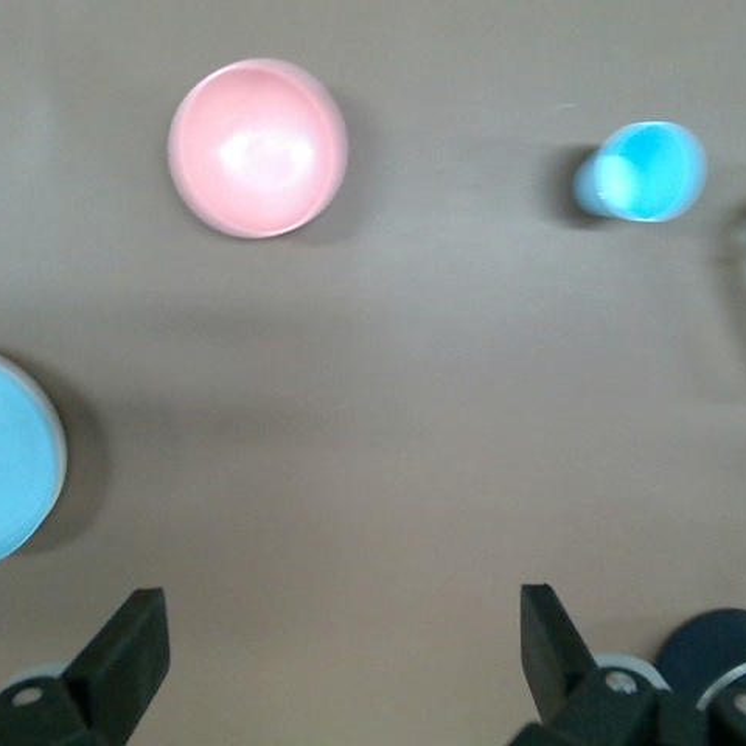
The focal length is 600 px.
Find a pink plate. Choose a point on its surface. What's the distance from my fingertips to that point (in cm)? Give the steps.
Where the fingertips would meet: at (346, 594), depth ≈ 16.4 cm
Pink plate: at (255, 139), depth ≈ 52.6 cm
Ahead = object depth − fingertip depth = 52.6 − 16.4 = 36.2 cm
Right of the fingertips ≈ -10.4 cm
Down from the fingertips ≈ -26.7 cm
Straight-line distance = √(ahead² + right² + down²) = √(36.2² + (-10.4)² + (-26.7)²) = 46.2 cm
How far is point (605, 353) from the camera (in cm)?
58.3
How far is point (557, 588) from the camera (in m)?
0.622
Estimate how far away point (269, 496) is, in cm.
59.3
